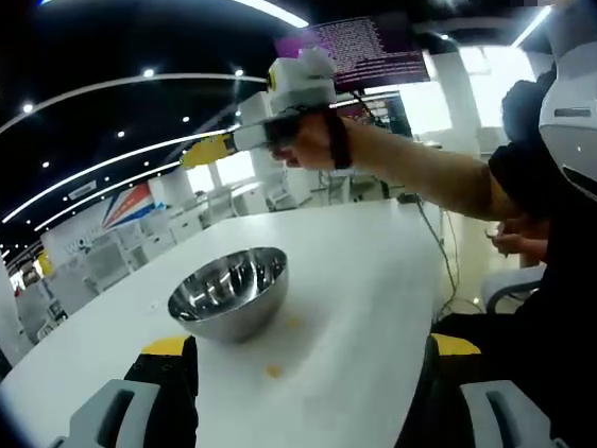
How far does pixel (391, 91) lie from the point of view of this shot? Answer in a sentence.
In camera coordinates, pixel (391, 91) has a depth of 833 millimetres.
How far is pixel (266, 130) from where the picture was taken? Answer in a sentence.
Seen from the camera, pixel (266, 130) lies at a depth of 209 millimetres.
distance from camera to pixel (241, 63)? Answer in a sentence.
The picture puts pixel (241, 63) at a depth of 2956 millimetres.
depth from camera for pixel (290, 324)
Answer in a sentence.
The z-distance from the camera to pixel (290, 324) is 314 millimetres.
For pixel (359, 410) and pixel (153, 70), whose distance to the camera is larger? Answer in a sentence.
As for pixel (359, 410) and pixel (153, 70), the farther away is pixel (153, 70).
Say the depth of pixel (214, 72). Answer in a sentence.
Pixel (214, 72) has a depth from the camera of 2837 millimetres.
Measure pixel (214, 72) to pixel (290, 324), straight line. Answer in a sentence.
The straight-line distance between pixel (214, 72) and pixel (290, 324) is 3864 millimetres.
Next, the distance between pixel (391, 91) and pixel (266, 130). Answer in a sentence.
Measured point to point, pixel (391, 91) and pixel (266, 130) are 923 millimetres apart.
